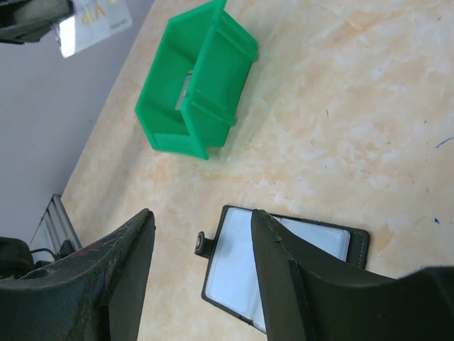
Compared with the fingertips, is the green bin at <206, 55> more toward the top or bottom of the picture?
top
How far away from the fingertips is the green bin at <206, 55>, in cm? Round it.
roughly 24 centimeters
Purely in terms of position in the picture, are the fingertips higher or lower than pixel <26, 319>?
higher
